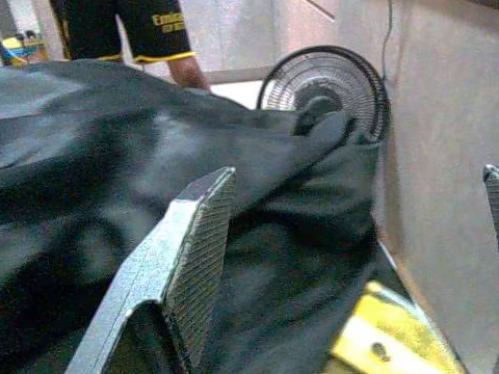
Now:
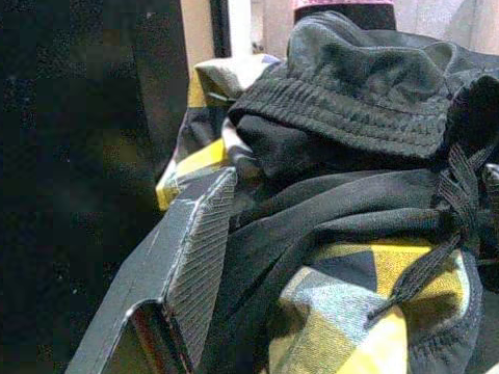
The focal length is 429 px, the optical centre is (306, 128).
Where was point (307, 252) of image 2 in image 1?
out of view
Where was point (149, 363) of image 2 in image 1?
on the gripper
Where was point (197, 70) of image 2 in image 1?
out of view
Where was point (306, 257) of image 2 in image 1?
out of view
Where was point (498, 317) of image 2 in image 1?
out of view
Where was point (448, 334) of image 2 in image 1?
out of view
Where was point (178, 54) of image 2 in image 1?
out of view
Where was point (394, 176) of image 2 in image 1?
out of view
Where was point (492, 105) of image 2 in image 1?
out of view
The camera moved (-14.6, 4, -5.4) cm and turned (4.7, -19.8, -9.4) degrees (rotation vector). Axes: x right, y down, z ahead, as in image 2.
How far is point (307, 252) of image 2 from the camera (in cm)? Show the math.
In image 1: out of view, so can't triangulate
Depth by eye ~ 16.5 cm
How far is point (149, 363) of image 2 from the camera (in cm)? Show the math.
In image 1: it moves with the camera, so can't triangulate
Depth by eye ~ 6.8 cm
